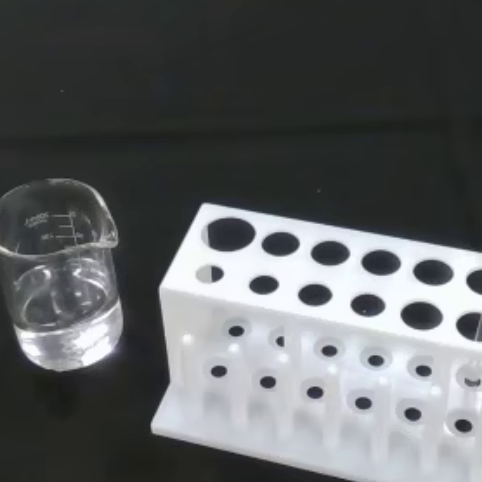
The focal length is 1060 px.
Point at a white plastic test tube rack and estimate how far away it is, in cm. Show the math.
Pixel: (342, 352)
Edge pixels: (350, 479), (397, 240)
Apparent span = √((397 − 350)² + (479 − 240)²) = 244 px
Physical span ≈ 13.1 cm
Distance = focal length × physical span / apparent span = 1060 × 13.1 / 244 = 56.9 cm
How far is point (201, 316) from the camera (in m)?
0.573
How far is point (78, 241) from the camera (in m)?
0.636
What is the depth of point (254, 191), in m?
0.755
